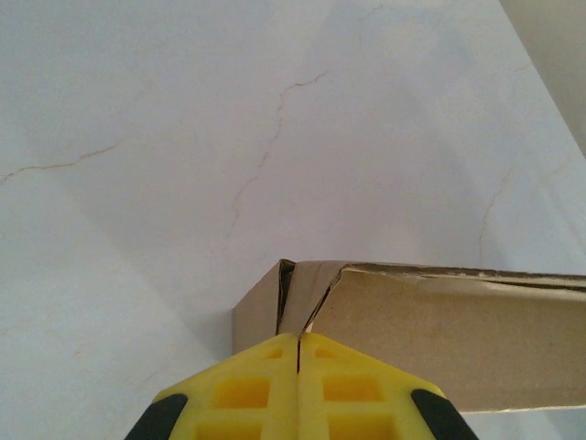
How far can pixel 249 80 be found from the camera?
347 millimetres

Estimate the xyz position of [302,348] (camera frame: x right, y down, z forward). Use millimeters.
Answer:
(2, 29, 82)

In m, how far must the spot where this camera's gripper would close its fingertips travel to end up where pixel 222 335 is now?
0.183

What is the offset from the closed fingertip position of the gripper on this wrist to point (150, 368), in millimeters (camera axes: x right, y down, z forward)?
(-96, 63, 143)

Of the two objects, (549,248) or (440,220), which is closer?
(440,220)

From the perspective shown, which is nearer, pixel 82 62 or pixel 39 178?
pixel 39 178

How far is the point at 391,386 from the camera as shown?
0.214ft

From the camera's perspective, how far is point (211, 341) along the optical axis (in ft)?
0.842

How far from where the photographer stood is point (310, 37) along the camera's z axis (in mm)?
400

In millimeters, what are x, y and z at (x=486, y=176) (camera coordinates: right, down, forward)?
(236, -52, 437)

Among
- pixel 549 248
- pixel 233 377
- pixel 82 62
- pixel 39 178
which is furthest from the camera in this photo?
pixel 549 248

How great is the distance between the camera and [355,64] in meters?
0.414

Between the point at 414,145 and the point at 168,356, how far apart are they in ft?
1.073

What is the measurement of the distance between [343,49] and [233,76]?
0.488 feet

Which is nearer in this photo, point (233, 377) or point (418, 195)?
point (233, 377)

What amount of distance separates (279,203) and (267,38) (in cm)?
18.6

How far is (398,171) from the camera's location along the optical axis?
383mm

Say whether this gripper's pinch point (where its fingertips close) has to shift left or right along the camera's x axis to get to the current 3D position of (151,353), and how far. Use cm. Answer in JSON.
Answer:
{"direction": "left", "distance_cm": 9.7}

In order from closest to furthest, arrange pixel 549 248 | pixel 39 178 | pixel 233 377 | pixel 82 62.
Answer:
pixel 233 377
pixel 39 178
pixel 82 62
pixel 549 248

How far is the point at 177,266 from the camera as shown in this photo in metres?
0.265

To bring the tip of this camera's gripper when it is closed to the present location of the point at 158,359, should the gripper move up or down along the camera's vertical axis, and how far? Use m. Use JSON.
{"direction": "down", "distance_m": 0.059}

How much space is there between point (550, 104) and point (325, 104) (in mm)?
414

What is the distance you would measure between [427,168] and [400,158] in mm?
36

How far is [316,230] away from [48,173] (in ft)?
0.686

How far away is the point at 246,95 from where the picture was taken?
34.0cm

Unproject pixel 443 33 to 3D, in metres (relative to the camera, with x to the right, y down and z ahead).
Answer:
(0.213, -0.264, 0.507)

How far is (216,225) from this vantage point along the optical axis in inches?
11.29
